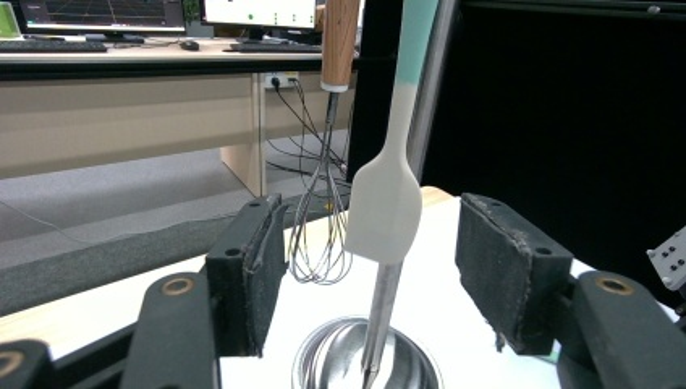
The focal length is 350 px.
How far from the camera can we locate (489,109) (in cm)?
129.1

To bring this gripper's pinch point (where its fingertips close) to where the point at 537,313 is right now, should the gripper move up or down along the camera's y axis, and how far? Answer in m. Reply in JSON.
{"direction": "down", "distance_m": 0.018}

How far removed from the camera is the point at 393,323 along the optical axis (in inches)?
16.19

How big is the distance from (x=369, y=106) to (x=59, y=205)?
5.218 feet

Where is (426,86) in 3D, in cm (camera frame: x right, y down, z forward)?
(4.8, -6.2, 20.1)

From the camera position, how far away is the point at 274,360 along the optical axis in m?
0.35

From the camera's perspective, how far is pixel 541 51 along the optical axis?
1.11 m

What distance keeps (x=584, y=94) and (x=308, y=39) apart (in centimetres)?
147.9

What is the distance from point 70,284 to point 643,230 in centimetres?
188.0

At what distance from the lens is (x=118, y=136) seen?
55.38 inches

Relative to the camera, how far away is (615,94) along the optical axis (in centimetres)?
97.7

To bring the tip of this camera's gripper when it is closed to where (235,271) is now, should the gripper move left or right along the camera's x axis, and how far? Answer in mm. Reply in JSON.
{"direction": "left", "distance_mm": 31}

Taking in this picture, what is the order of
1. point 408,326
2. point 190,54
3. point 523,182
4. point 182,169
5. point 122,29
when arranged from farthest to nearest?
point 182,169 → point 122,29 → point 190,54 → point 523,182 → point 408,326

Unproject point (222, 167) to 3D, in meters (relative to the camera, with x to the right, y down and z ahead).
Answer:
(-0.777, -0.176, 2.270)

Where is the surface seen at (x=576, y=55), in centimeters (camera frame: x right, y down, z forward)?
(69.6, -41.3, 103.5)

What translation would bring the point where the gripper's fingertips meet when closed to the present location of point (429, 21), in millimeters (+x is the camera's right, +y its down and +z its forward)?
(26, -78, 30)

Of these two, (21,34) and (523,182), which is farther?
(21,34)

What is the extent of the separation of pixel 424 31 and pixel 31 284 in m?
1.65

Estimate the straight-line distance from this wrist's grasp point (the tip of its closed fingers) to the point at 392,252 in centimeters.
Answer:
9.5

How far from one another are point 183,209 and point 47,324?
149.5 centimetres

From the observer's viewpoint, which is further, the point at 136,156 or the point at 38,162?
the point at 136,156

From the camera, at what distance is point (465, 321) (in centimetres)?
42.3

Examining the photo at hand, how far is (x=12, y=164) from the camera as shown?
1244 mm

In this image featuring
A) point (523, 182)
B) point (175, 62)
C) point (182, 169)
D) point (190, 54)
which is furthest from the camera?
point (182, 169)

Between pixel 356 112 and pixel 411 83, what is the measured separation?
4.849 feet

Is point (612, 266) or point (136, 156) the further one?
point (136, 156)

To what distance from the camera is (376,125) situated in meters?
1.63
